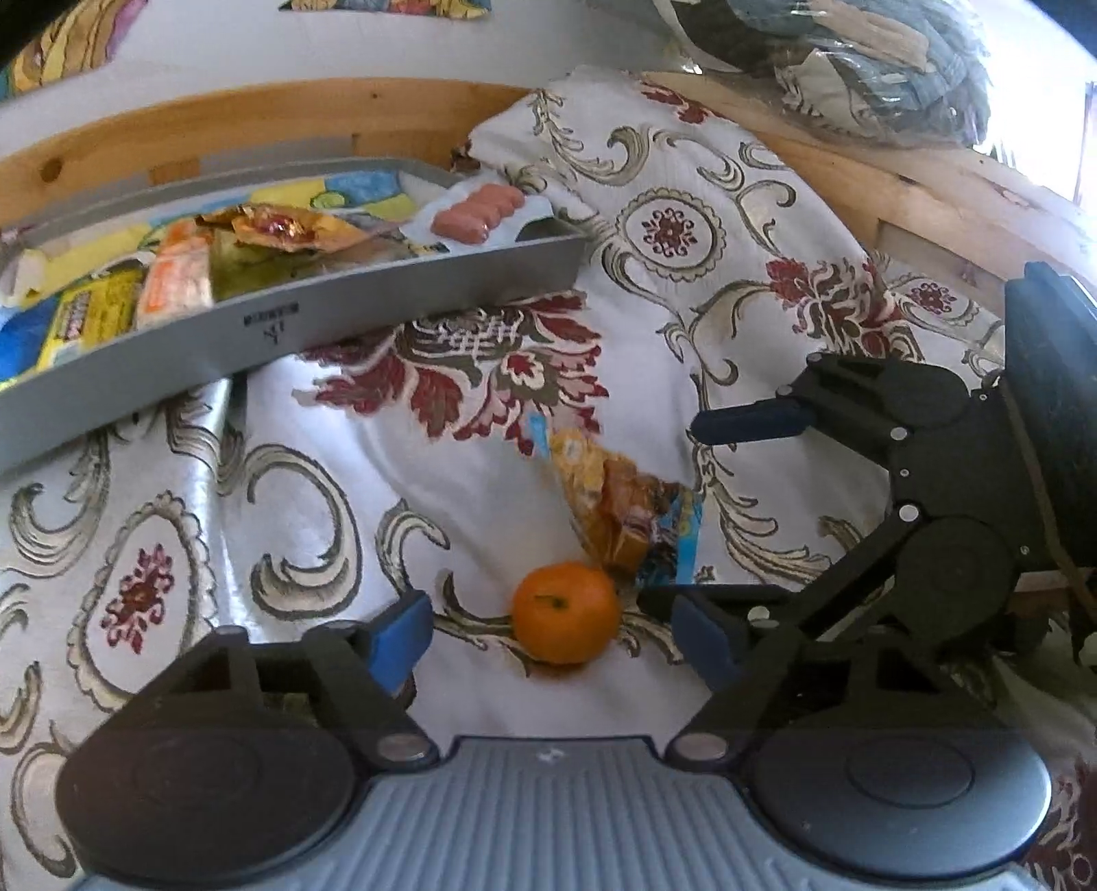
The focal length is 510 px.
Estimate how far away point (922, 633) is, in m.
0.111
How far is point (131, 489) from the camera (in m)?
0.144
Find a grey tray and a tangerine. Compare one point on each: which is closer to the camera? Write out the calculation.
Grey tray: at (138, 369), depth ≈ 14.2 cm
Tangerine: at (565, 611), depth ≈ 16.2 cm
Compare the depths: 14.2 < 16.2
Answer: grey tray
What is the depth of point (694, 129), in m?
0.320
